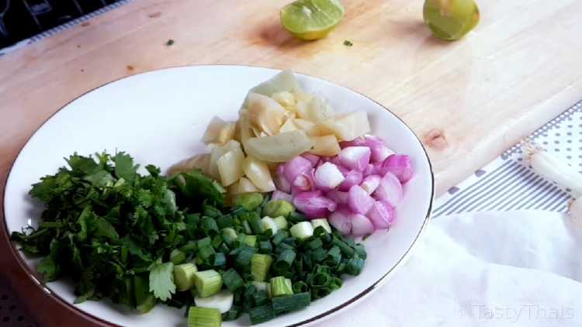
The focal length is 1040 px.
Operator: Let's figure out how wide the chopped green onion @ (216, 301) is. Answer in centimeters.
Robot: Maybe 1.0 cm.
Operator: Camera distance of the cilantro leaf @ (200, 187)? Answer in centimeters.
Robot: Somewhere near 54.5 cm.
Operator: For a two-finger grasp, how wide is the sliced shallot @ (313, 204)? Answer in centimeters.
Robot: Best guess: 1.5 cm.
